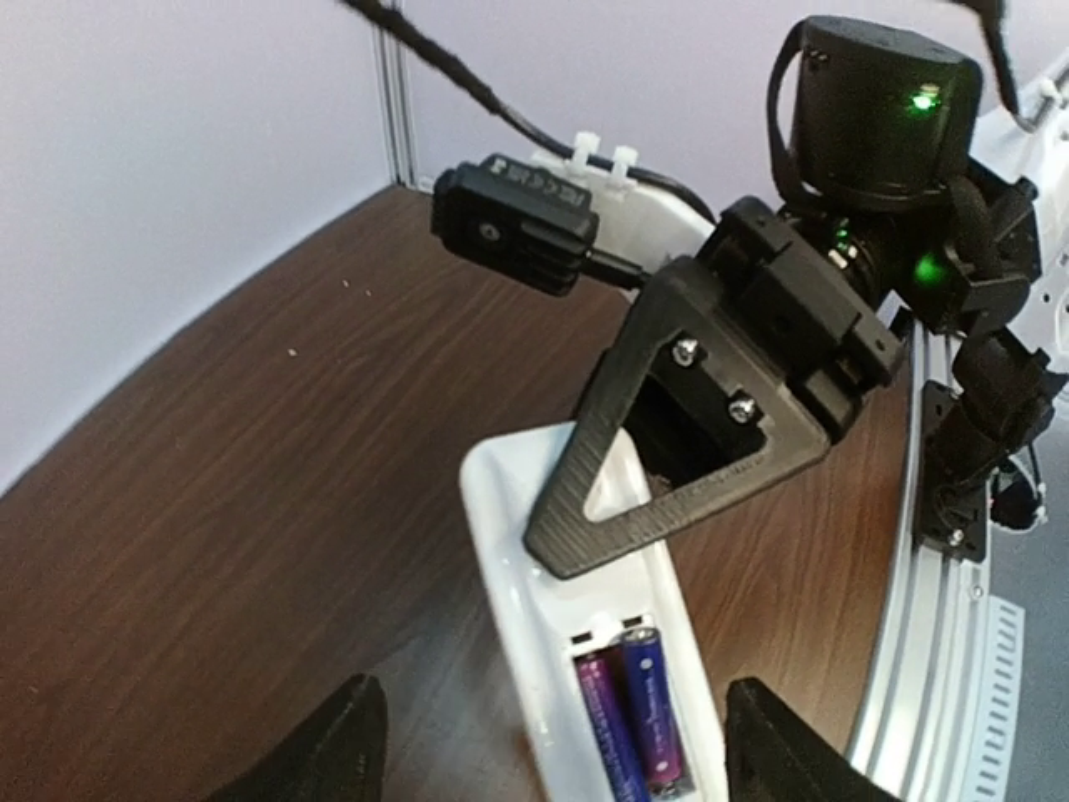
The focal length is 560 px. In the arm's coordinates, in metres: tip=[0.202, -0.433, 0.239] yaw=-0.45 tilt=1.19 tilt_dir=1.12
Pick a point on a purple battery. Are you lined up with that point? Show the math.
Purple battery: at (595, 677)
Going straight down, the gripper lands at: (553, 742)
Gap right in the picture ≈ 0.009 m
Gap up in the picture ≈ 0.016 m
Picture right, in the arm's axes = (cos(yaw), sin(yaw)) = (cos(-0.45), sin(-0.45)) = (0.900, -0.435)
Picture up, in the arm's axes = (-sin(yaw), cos(yaw)) = (0.435, 0.900)
Move = gap right × picture right + gap up × picture up = 0.009 × (0.900, -0.435) + 0.016 × (0.435, 0.900) = (0.015, 0.010) m
New position = tip + move = (0.202, -0.433) + (0.015, 0.010) = (0.217, -0.423) m
Distance to move = √(0.015² + 0.010²) = 0.018 m
Lined up (within 0.02 m)? 0.018 < 0.02, so yes
